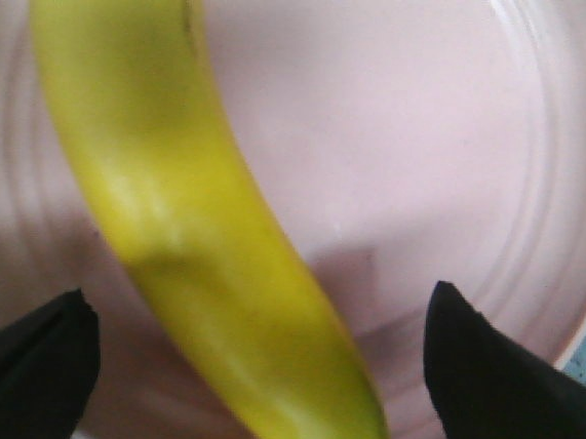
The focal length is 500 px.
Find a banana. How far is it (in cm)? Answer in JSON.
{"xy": [184, 215], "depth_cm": 10.8}
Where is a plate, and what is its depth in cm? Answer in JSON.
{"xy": [421, 141], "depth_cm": 16.2}
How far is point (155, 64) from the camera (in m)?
0.11
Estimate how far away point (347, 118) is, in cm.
15.8
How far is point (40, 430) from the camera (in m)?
0.08
